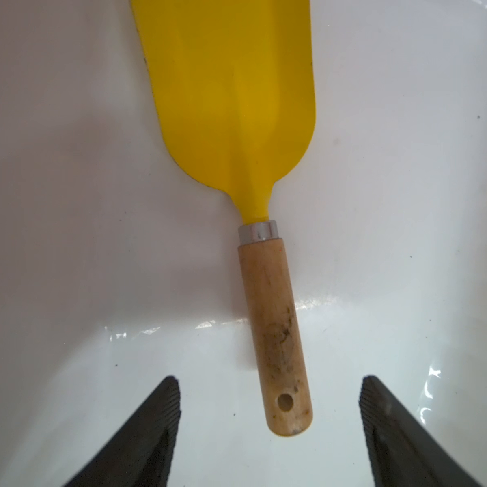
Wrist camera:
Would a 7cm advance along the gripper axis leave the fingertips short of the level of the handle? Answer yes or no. no
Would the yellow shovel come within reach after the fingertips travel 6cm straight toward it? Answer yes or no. no
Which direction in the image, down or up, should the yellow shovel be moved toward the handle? down
